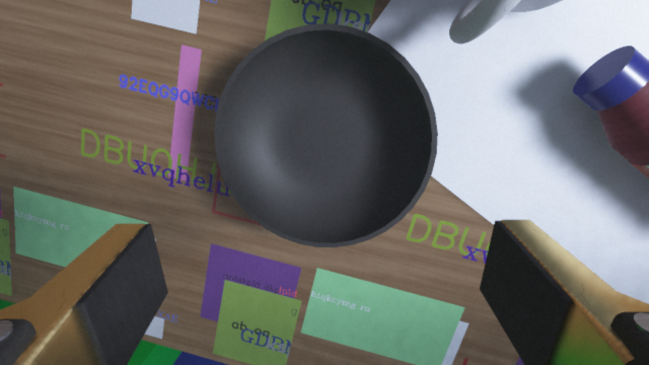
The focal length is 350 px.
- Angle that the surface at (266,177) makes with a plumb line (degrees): 51
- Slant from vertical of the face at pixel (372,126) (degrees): 90
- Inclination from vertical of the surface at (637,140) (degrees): 32
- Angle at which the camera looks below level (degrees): 73
